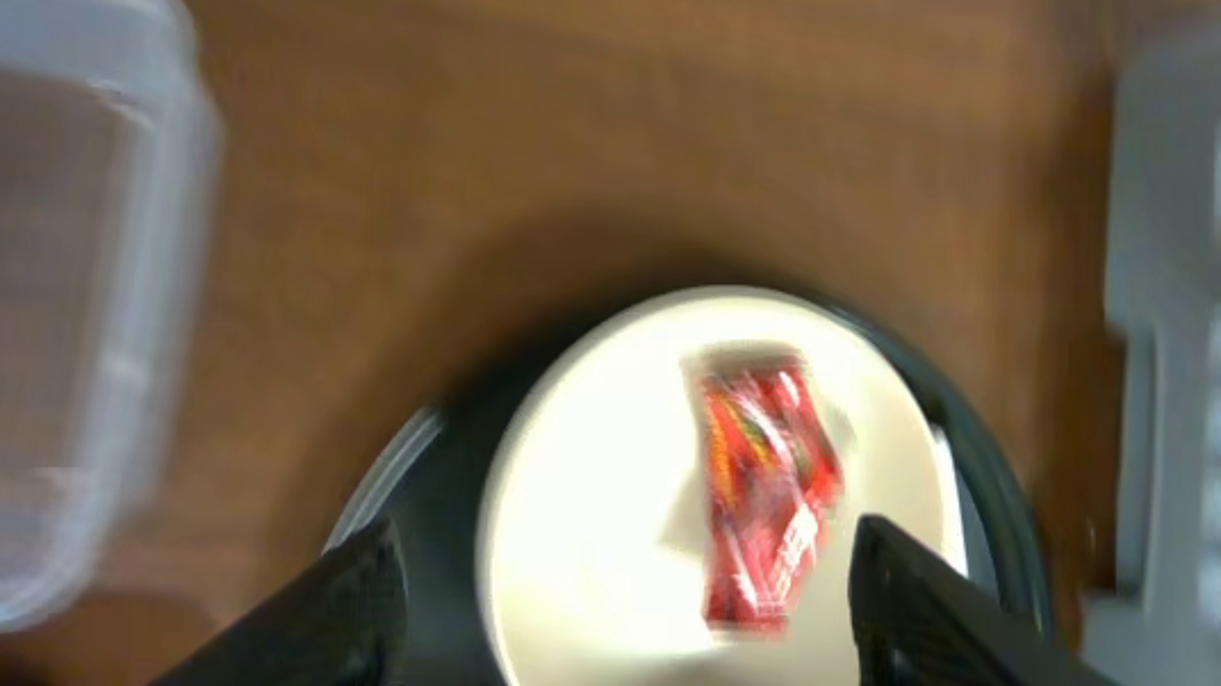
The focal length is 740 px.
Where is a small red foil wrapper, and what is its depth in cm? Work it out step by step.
Pixel: (775, 479)
Edges: (761, 355), (777, 630)
Span in pixels = sqrt((777 - 761)**2 + (630 - 355)**2) = 275 px
Actual span ~ 12.1 cm
Distance = focal length * actual span / span in pixels = 740 * 12.1 / 275 = 32.6 cm
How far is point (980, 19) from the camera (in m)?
0.423
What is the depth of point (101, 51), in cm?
25.3
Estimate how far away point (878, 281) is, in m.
0.388
